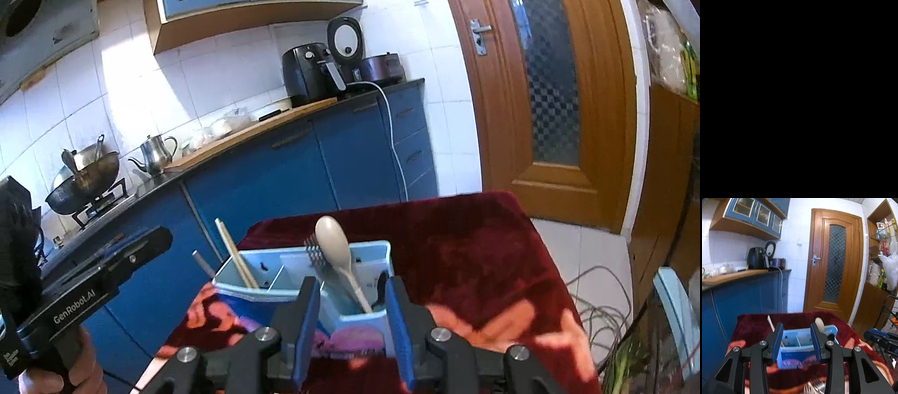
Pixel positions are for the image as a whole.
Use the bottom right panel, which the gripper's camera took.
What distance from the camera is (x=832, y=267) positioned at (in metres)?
1.310

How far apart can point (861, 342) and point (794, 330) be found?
13.75 inches

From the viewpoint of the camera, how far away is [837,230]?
1099 mm

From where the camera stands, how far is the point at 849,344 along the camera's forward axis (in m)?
0.332

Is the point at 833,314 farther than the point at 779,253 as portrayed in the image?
No

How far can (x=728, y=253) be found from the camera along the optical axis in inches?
30.45

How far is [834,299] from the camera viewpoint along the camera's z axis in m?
1.452

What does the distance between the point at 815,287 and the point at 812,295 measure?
0.452ft

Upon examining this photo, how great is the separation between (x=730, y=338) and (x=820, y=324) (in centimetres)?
64.1

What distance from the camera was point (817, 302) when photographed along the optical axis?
1.516m

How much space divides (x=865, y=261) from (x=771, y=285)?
1.426 m

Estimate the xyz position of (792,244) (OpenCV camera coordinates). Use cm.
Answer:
(-12.1, -83.8, 134.4)

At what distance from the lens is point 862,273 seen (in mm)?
1197

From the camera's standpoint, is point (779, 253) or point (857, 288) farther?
point (779, 253)

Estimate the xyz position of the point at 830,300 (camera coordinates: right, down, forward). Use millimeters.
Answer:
(498, 77, 1478)

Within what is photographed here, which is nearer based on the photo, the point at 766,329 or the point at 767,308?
the point at 766,329

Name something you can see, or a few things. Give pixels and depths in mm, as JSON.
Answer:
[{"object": "dark red cloth", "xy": [754, 326], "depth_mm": 384}, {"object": "light blue divided utensil box", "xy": [789, 355], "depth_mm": 181}, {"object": "spoon", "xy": [820, 323], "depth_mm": 257}, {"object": "wooden door", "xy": [836, 261], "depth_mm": 1267}]

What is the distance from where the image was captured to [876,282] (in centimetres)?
88.2
